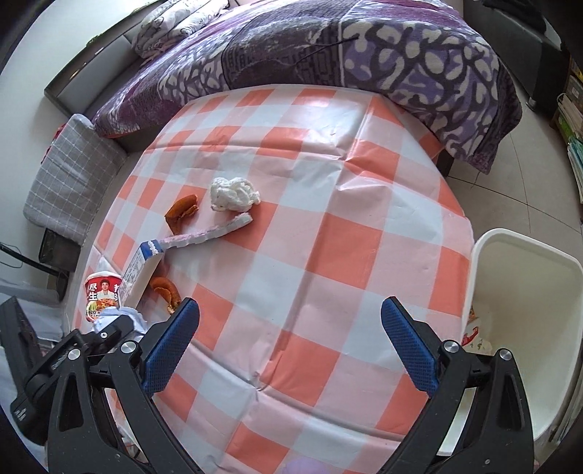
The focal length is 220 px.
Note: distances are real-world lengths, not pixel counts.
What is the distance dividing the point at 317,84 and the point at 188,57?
422mm

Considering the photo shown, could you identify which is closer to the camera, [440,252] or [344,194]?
[440,252]

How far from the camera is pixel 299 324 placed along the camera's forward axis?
0.185 m

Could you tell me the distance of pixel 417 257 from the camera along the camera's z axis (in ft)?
0.562

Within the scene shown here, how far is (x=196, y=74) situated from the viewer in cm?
40.6

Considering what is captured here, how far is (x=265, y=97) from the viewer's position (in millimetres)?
328

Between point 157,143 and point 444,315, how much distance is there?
0.546 metres

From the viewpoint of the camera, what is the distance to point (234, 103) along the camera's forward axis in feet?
1.143

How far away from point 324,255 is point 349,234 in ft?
0.096

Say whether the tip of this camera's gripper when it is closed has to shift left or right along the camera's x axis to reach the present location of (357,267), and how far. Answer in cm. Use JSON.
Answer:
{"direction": "right", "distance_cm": 5.6}

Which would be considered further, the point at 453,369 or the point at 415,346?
the point at 415,346

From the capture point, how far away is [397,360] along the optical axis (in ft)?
0.481

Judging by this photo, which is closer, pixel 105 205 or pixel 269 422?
pixel 269 422

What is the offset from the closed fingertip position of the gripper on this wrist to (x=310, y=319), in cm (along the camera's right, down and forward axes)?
(1.5, 3.3, 5.4)

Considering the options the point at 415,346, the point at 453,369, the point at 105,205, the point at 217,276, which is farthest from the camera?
the point at 105,205

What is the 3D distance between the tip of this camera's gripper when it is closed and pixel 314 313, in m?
0.065

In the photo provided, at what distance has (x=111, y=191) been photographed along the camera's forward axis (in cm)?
99.2

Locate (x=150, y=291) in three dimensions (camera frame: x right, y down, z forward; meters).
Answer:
(-0.189, 0.072, 0.253)

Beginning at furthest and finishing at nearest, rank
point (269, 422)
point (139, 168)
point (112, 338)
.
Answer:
point (139, 168), point (269, 422), point (112, 338)

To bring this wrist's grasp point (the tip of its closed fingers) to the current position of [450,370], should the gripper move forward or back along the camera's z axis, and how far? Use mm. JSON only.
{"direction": "back", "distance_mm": 78}

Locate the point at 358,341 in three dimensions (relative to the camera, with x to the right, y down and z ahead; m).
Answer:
(0.055, 0.084, 0.164)

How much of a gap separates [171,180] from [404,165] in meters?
0.338

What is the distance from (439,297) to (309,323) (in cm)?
11.3

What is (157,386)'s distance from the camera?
6.1 cm

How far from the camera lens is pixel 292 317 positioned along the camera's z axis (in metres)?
0.189

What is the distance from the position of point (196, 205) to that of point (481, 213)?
0.587 meters

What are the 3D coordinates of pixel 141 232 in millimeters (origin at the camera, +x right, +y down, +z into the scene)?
(-240, -9, 303)
